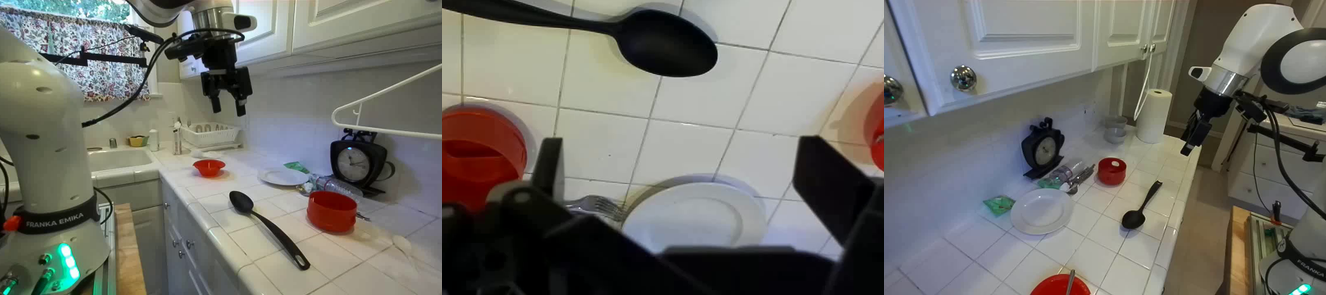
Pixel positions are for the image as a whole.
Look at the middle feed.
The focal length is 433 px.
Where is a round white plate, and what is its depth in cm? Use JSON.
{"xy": [695, 217], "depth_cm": 61.7}
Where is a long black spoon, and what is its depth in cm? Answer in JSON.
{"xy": [526, 15], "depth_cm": 41.2}
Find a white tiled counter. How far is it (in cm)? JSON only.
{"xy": [510, 61], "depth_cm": 47.7}
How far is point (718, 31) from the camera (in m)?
0.466
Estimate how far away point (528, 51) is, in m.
0.471
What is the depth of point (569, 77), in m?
0.492
